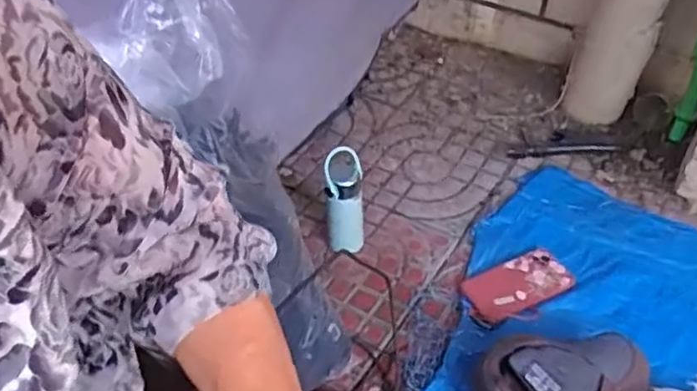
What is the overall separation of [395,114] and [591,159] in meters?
0.380

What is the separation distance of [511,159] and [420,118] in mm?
219

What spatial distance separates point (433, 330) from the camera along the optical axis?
0.892 metres

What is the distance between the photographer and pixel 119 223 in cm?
32.5

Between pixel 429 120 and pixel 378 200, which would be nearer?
pixel 378 200

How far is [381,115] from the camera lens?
1.328 meters

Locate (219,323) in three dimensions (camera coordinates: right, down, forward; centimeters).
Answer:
(-6.4, 6.3, 32.5)

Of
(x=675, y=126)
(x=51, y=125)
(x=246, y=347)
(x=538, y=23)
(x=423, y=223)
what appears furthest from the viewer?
(x=538, y=23)

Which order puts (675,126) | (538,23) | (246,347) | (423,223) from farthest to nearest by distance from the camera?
(538,23)
(675,126)
(423,223)
(246,347)

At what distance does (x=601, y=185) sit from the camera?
1.152 metres

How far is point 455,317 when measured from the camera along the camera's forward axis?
927 millimetres

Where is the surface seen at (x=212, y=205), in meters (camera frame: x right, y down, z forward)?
(-0.073, 0.005, 0.352)

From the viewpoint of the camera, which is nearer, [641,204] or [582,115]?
[641,204]

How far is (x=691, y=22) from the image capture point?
1.202 meters

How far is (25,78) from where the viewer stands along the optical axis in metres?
0.247

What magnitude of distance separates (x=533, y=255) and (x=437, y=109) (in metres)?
0.429

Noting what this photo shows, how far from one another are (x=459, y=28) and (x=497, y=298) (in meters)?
0.772

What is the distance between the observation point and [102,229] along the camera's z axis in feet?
1.085

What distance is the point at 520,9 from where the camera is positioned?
1.432 metres

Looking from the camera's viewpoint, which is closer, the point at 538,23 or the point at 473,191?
the point at 473,191

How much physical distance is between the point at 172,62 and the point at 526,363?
0.514 meters

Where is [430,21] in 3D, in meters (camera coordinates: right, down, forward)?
(0.194, -0.410, 1.558)

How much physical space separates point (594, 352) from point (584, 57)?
2.188ft
